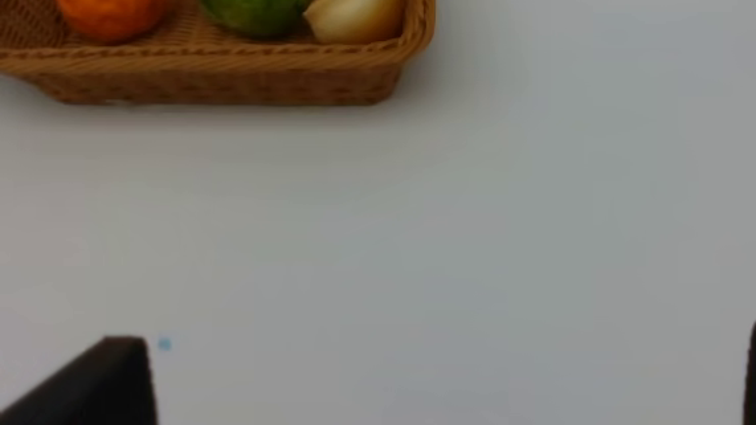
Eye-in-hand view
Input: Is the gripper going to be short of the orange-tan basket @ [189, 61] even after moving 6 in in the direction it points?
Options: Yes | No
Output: Yes
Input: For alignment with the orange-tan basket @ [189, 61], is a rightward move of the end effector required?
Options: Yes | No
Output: No
